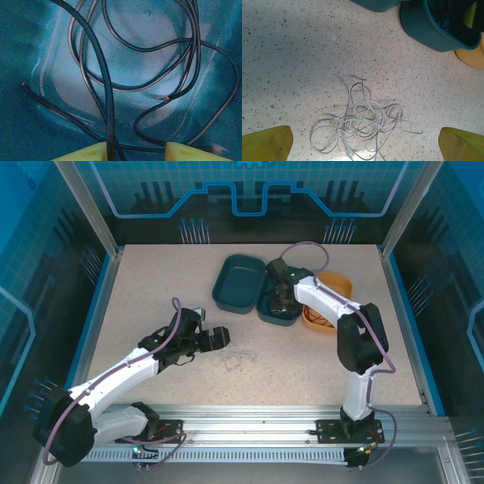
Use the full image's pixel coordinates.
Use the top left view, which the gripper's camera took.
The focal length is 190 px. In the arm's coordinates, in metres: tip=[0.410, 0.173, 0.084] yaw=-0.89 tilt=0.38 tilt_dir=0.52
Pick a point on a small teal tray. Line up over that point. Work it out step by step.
Small teal tray: pixel (8, 35)
Spot straight below the gripper: (132, 115)
Error right in the image ~ -0.076 m
Error up in the image ~ 0.060 m
Image right, in the arm's axes = (cos(yaw), sin(yaw)) = (cos(-0.89), sin(-0.89)) = (0.629, -0.777)
Image up, in the arm's axes = (-sin(yaw), cos(yaw)) = (0.777, 0.629)
Move = error right * image right + error up * image up = -0.076 * (0.629, -0.777) + 0.060 * (0.777, 0.629) = (-0.001, 0.097) m
Target = tip + move = (0.410, 0.173) + (-0.001, 0.097) = (0.409, 0.270) m
Length of the move = sqrt((-0.001)**2 + 0.097**2) = 0.097 m
Lined up before moving (within 0.02 m)? 0.097 >= 0.02, so no
